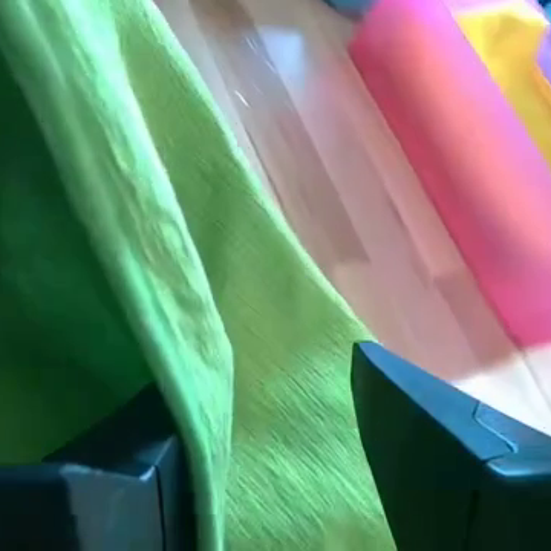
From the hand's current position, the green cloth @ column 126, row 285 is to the left.
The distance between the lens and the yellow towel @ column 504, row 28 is 14.9 inches.
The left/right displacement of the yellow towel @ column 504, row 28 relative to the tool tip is 7.5 inches right.
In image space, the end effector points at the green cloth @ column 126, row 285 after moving up.
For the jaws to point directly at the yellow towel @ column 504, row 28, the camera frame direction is up.
